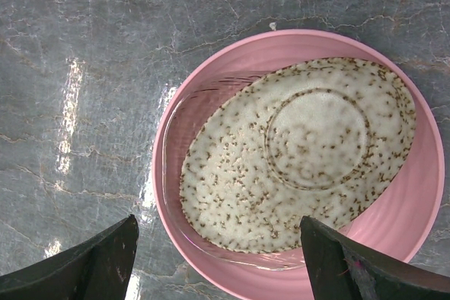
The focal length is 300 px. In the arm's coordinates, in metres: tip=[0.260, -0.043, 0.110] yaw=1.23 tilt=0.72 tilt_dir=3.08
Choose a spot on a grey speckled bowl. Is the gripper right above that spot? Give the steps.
Grey speckled bowl: pixel (300, 168)
Spot straight below the gripper: (243, 192)
Gap right in the image ≈ 0.040 m
Gap up in the image ≈ 0.021 m
Image right, in the arm's axes = (cos(yaw), sin(yaw)) = (cos(1.23), sin(1.23)) = (0.334, 0.942)
Image up, in the arm's axes = (-sin(yaw), cos(yaw)) = (-0.942, 0.334)
Move = gap right · image right + gap up · image up = 0.040 · (0.334, 0.942) + 0.021 · (-0.942, 0.334) = (-0.006, 0.045) m
New position = tip + move = (0.260, -0.043) + (-0.006, 0.045) = (0.254, 0.002) m
Length of the move = √((-0.006)² + 0.045²) = 0.045 m
Lined up (within 0.02 m)? 0.045 ≥ 0.02, so no
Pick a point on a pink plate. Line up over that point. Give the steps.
Pink plate: pixel (431, 206)
Spot straight below the gripper: (243, 192)
Gap right in the image ≈ 0.124 m
Gap up in the image ≈ -0.003 m
Image right, in the arm's axes = (cos(yaw), sin(yaw)) = (cos(1.23), sin(1.23)) = (0.334, 0.942)
Image up, in the arm's axes = (-sin(yaw), cos(yaw)) = (-0.942, 0.334)
Move = gap right · image right + gap up · image up = 0.124 · (0.334, 0.942) + (-0.003) · (-0.942, 0.334) = (0.044, 0.116) m
New position = tip + move = (0.260, -0.043) + (0.044, 0.116) = (0.304, 0.073) m
Length of the move = √(0.044² + 0.116²) = 0.124 m
Lined up to begin with (within 0.02 m)? 0.124 ≥ 0.02, so no
